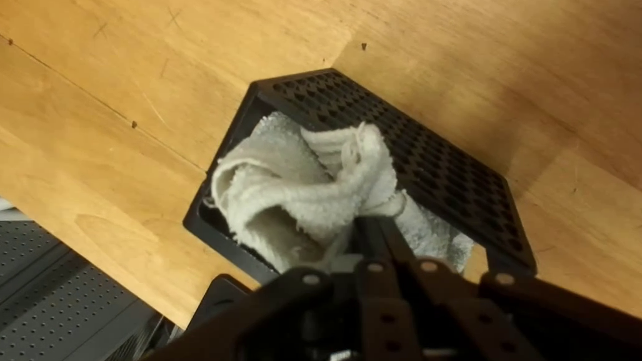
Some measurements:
Query: I want the depth gap: how far behind the white towel at (321,198) is point (461,59)? No need to be exact. Reply in plain English.
Result: From the camera, point (461,59) is more distant than the white towel at (321,198) by 134 millimetres.
Query: Estimate the camera's range to point (204,340). No need to be exact. Reply in plain English.
Result: Point (204,340) lies at roughly 95 millimetres from the camera.
Query: How far off is point (529,5) from whoever took this picture? No need to be exact. Reply in plain English.
Result: The distance between the lens and point (529,5) is 269 millimetres.
Query: please estimate depth for point (390,91)
No need to be exact. Reply in plain English.
Result: Point (390,91) appears at a camera distance of 302 millimetres.
Query: What's the length of the vector from point (37,315) to the white towel at (321,198)? No need to be exact. Reply in plain English.
Result: Measured point to point, point (37,315) and the white towel at (321,198) are 1043 millimetres apart.
Query: Calculate the distance from point (390,91) to point (461,59). No need to be exact. Reply in plain English.
Result: distance from point (390,91) to point (461,59) is roughly 46 millimetres
Query: Depth of point (586,161) from the viewer? No need to be exact. Reply in plain English.
Result: The z-distance from the camera to point (586,161) is 283 millimetres.
